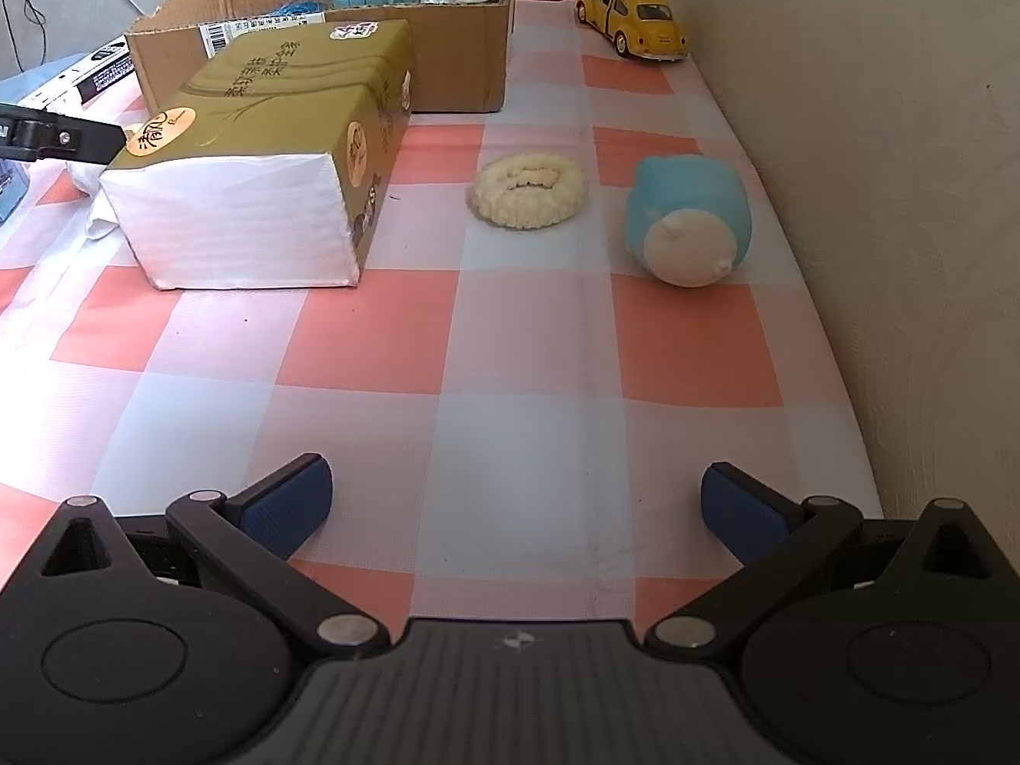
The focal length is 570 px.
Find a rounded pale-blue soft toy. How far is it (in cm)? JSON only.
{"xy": [685, 215], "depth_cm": 18.0}
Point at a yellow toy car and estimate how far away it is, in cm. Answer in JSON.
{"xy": [634, 18], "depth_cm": 34.7}
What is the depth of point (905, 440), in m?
0.15
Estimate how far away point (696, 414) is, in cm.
17.1
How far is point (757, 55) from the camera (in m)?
0.27
